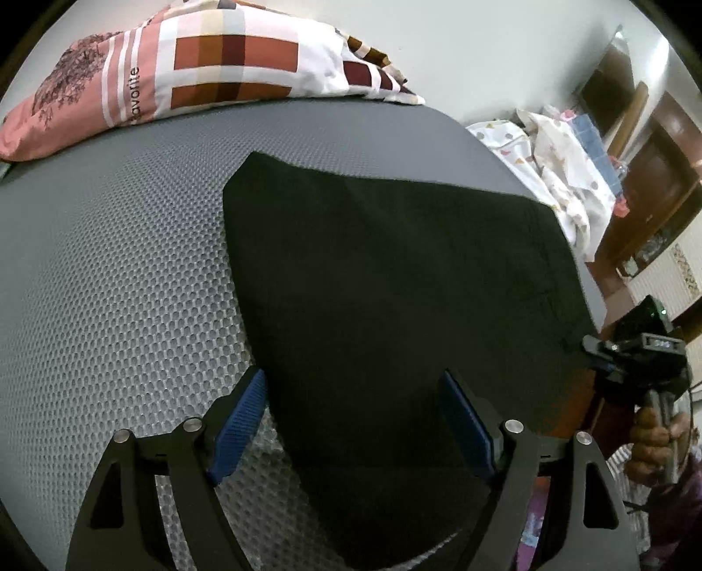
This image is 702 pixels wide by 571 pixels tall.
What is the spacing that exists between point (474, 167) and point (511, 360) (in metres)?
0.339

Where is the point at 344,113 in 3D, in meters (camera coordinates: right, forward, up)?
(-0.011, 0.321, 0.257)

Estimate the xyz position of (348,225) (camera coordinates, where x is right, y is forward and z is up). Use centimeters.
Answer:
(-0.3, 17.8, 4.7)

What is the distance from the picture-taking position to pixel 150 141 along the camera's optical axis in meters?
0.191

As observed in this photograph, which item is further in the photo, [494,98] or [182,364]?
[494,98]

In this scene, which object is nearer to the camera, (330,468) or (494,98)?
(330,468)

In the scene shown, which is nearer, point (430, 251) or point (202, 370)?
point (202, 370)

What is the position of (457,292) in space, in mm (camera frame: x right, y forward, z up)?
(71, 172, 2)

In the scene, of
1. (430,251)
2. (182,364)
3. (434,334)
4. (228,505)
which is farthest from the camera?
(430,251)

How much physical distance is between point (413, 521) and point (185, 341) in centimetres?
15.1

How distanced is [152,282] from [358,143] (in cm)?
26.1

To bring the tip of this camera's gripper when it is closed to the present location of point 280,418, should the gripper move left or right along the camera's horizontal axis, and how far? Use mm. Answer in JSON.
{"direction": "left", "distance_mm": 35}

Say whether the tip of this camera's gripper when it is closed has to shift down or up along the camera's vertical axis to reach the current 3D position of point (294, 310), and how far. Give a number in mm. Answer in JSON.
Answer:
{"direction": "up", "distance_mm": 27}

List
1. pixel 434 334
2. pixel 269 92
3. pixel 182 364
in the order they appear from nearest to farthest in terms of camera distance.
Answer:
pixel 182 364 → pixel 434 334 → pixel 269 92

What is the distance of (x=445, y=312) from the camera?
0.528ft

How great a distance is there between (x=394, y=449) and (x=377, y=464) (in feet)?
0.035

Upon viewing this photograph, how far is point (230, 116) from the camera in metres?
0.246

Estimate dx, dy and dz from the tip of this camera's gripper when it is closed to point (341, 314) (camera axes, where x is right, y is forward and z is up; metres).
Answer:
(-0.006, 0.013, 0.025)

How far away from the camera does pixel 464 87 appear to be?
56.5cm

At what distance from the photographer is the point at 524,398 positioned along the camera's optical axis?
0.462 feet

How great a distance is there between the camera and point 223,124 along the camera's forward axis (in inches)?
9.19

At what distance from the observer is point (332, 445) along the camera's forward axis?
11.3cm

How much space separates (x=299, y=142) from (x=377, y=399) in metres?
0.254

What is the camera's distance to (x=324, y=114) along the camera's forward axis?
302 millimetres

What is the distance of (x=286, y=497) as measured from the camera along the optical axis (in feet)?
0.321

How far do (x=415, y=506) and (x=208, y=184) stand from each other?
0.257 metres

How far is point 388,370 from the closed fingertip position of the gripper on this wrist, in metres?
0.019
